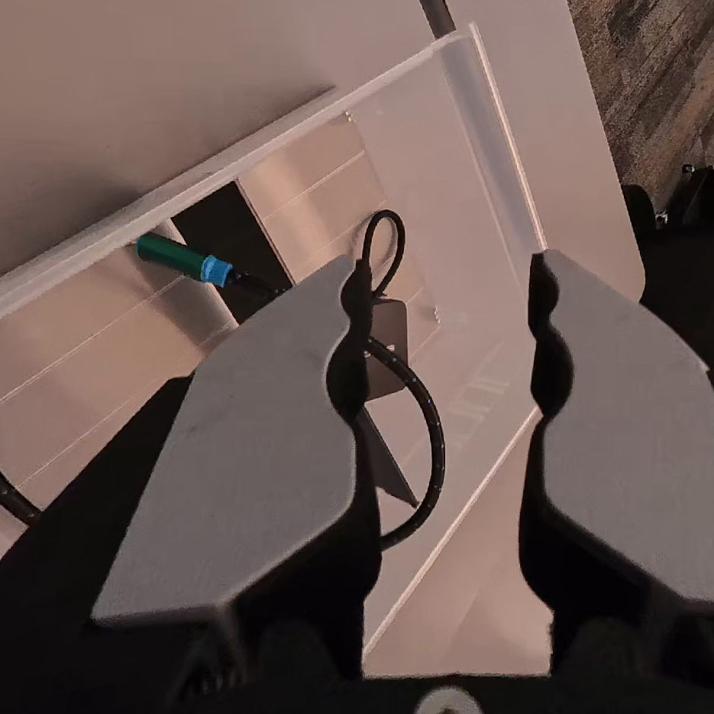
Euclidean distance the point at (480,411) to the point at (628,360) (m) = 0.286
straight-line distance the point at (653,414) to the point at (700,6) (m) = 2.988
depth excess of the point at (480,411) over the point at (138,502) (m) = 0.292
distance from camera to the point at (318,424) (m) = 0.088
viewer distance to the point at (628,360) (m) = 0.091
